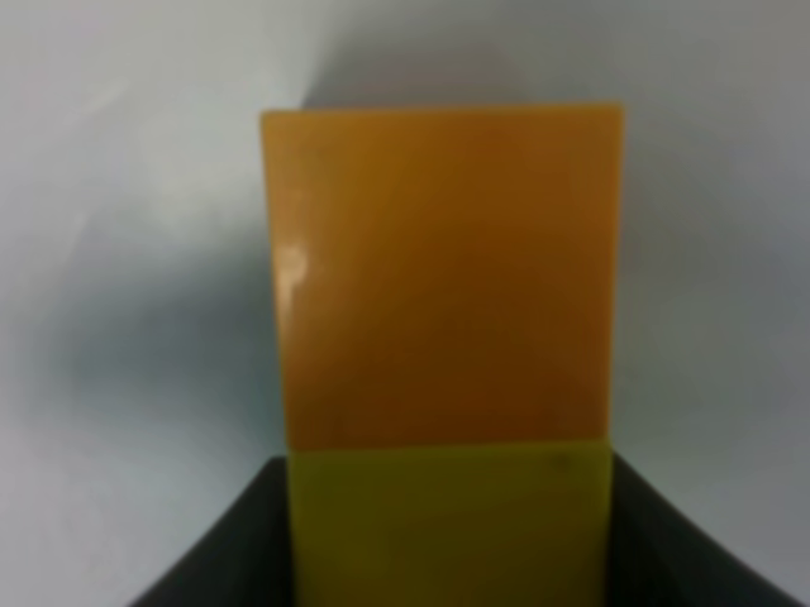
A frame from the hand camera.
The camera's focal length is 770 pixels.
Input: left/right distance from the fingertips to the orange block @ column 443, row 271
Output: right by 2 mm
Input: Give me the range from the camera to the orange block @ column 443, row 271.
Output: ~100 mm
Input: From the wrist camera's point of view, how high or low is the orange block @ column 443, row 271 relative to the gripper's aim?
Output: up by 39 mm
